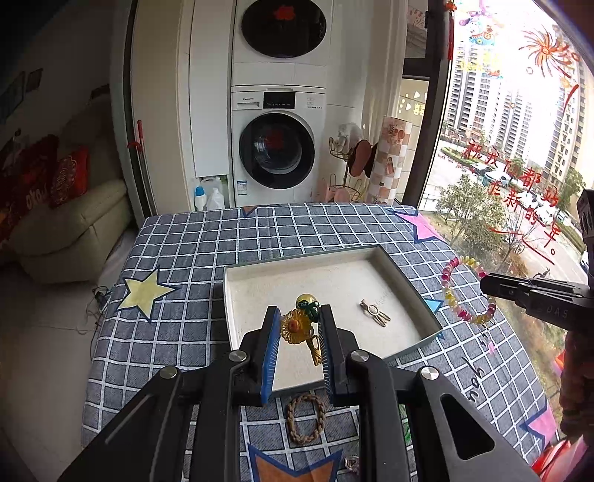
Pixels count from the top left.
depth of point column 254, row 96: 112 centimeters
farther object (point column 165, row 137 | point column 426, row 329): point column 165, row 137
depth to point column 324, row 169: 153 centimeters
point column 281, row 288-point column 154, row 411 closer to camera: point column 154, row 411
point column 154, row 411 to point column 281, row 288 straight line: 32 centimeters
lens-to-point column 310, row 439 distance: 19 centimeters
